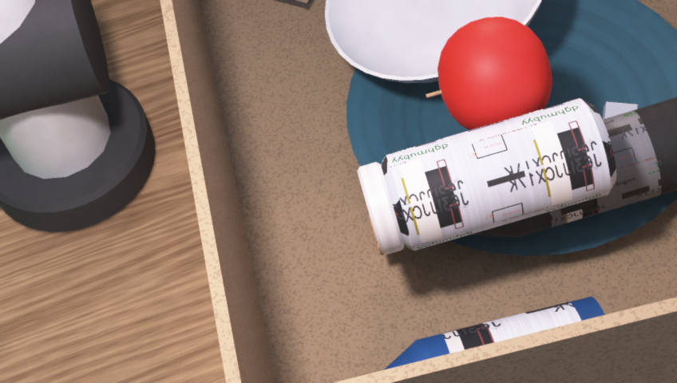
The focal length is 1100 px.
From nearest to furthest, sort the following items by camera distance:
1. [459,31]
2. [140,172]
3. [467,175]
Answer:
1. [467,175]
2. [459,31]
3. [140,172]

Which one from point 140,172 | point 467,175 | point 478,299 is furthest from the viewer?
point 140,172

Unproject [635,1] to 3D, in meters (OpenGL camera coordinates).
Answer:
(0.234, 0.150, -0.862)

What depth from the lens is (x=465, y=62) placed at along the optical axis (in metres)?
0.689

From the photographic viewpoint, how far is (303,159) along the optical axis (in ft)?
2.750

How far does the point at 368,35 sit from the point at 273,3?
0.111 metres

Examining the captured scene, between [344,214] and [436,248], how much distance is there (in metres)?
0.074

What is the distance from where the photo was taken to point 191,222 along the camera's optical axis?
0.821m

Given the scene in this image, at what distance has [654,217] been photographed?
2.465ft

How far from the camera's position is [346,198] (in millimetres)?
814

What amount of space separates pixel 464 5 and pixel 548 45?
75mm

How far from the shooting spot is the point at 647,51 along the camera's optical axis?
0.843m

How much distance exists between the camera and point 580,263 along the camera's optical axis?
29.98 inches

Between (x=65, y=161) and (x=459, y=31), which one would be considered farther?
(x=65, y=161)

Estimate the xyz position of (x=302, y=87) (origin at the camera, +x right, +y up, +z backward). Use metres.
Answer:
(-0.028, 0.084, -0.878)

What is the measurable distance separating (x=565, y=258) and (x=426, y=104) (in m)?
0.168

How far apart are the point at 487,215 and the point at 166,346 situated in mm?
251

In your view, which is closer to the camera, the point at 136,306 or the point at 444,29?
the point at 136,306

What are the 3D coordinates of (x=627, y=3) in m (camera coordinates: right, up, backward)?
(0.228, 0.148, -0.864)

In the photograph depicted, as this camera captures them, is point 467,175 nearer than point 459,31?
Yes

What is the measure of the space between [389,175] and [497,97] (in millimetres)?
86

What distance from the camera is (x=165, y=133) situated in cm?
87.1

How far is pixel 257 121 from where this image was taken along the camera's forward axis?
86.4 centimetres
